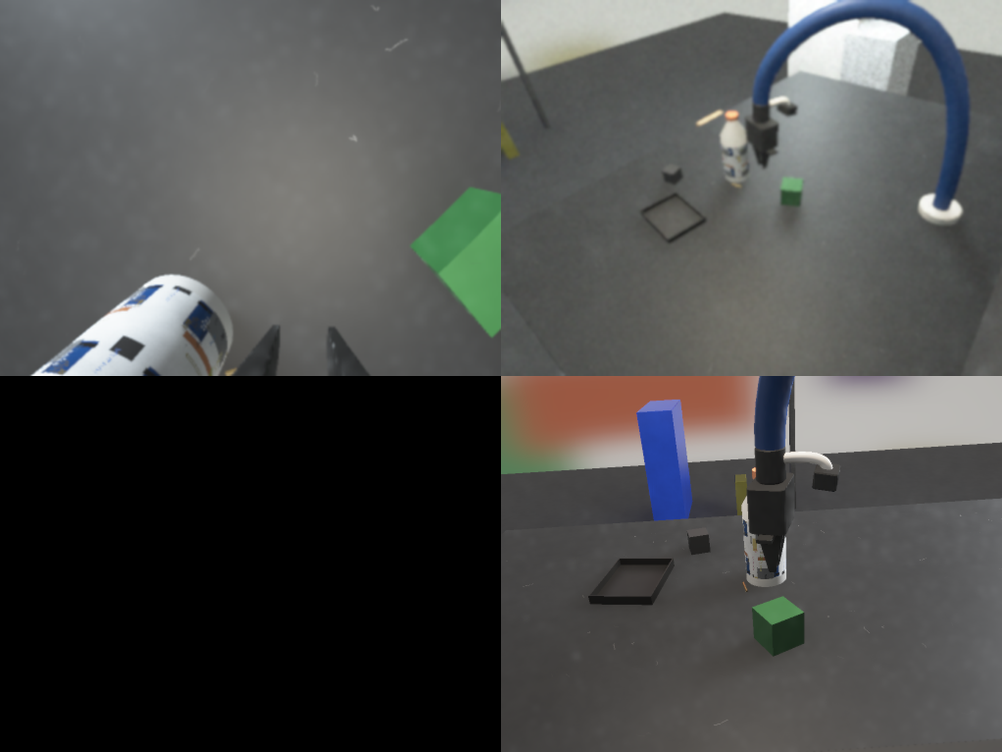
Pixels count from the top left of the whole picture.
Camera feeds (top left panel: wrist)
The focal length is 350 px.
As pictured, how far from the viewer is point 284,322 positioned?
7.87 inches

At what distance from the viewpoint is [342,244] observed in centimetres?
18.9

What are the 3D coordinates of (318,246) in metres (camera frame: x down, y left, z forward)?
(0.034, -0.038, 0.192)

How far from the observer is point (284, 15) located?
184 millimetres

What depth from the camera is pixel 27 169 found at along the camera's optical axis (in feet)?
0.74

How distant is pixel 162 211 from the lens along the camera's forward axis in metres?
0.21

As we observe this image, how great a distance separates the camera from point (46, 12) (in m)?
0.21

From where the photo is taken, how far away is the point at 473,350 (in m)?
0.18

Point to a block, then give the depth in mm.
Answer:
(486, 256), 128 mm

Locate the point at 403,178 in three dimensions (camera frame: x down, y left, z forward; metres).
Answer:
(-0.006, -0.084, 0.180)

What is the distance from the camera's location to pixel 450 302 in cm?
18.0

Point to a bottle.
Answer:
[104, 367]
